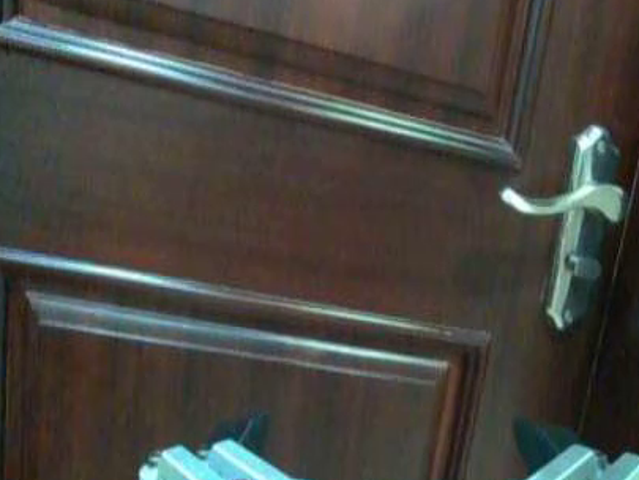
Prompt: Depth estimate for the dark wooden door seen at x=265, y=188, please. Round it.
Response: 47 cm

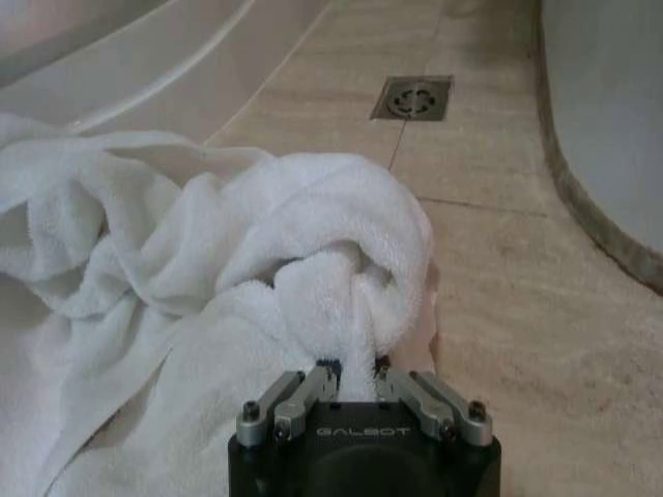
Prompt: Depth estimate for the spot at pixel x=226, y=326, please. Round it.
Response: 24 cm

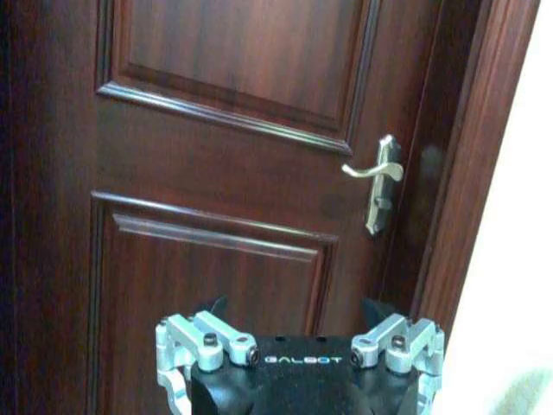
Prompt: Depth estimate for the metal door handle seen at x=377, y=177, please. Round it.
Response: 56 cm

